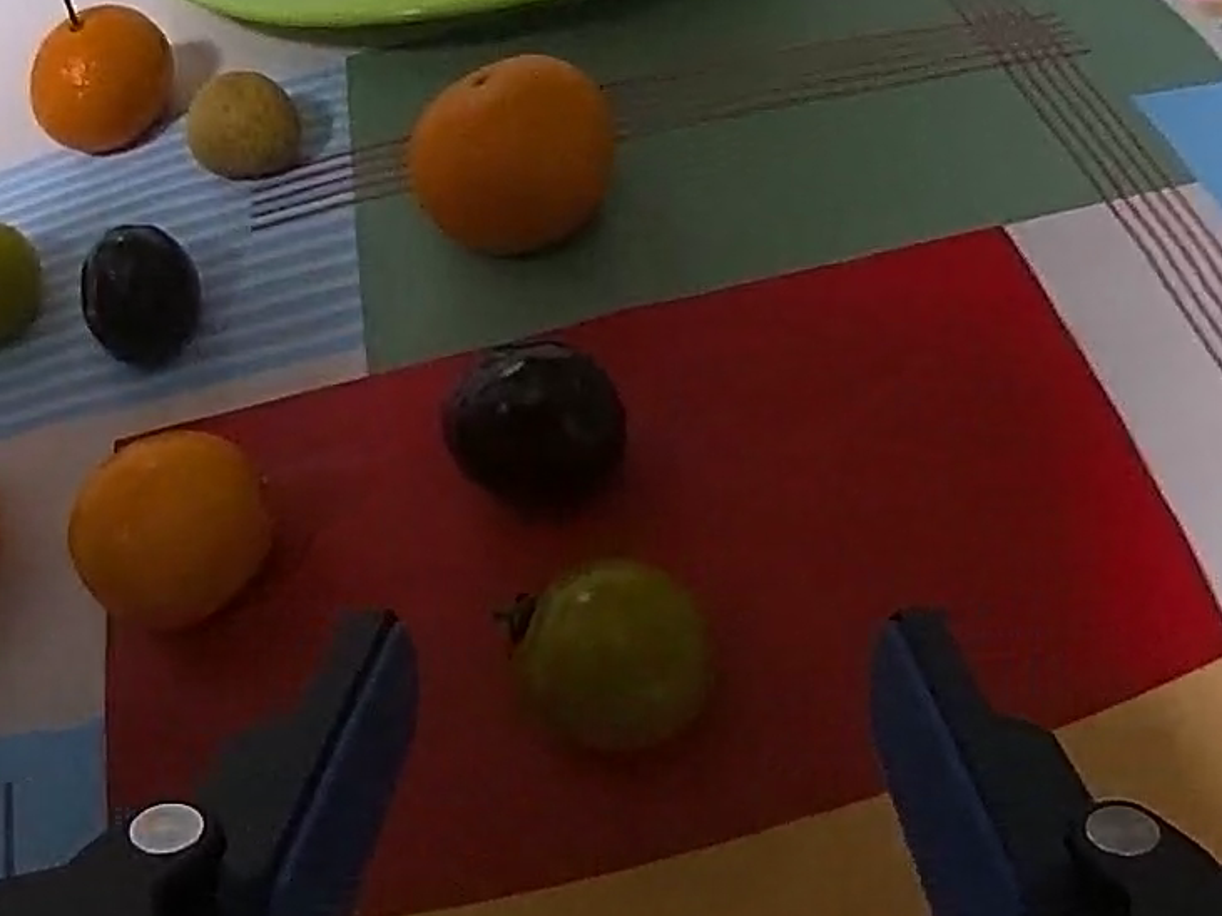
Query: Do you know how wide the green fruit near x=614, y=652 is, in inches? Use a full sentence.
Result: The estimated width of the green fruit near x=614, y=652 is 1.1 inches.
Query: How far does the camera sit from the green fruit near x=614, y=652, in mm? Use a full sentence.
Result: The distance from the camera to the green fruit near x=614, y=652 is 133 millimetres.
